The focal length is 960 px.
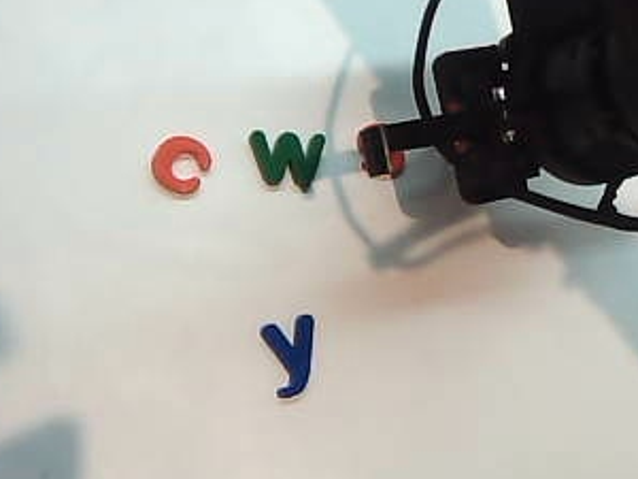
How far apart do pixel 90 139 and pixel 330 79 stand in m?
0.107

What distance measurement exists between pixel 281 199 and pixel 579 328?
0.154 metres

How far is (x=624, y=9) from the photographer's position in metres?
0.258

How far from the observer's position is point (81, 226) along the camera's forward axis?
0.407 m

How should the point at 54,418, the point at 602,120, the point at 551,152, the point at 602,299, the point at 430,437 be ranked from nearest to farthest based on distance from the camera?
the point at 602,120 < the point at 551,152 < the point at 54,418 < the point at 430,437 < the point at 602,299

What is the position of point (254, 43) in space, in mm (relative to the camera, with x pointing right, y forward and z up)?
(-28, 441, 87)

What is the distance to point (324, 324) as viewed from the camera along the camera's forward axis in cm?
42.1

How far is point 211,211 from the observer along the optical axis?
0.420m

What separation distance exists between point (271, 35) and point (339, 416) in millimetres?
172

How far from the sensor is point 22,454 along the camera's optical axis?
38.4cm

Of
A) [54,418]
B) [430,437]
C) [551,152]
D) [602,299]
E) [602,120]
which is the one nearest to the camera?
[602,120]

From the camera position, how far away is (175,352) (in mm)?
404

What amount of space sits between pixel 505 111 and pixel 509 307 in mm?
122

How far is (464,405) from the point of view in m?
0.427

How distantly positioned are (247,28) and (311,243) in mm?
101

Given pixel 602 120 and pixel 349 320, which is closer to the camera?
pixel 602 120

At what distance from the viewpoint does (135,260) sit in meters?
0.409

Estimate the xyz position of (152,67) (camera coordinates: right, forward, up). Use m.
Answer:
(-0.070, 0.428, 0.073)

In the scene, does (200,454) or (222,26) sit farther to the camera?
(222,26)

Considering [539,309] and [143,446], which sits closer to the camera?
[143,446]

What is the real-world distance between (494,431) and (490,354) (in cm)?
3.5

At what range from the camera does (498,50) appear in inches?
14.60

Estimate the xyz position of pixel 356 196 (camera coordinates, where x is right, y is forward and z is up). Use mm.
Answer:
(17, 437, 19)
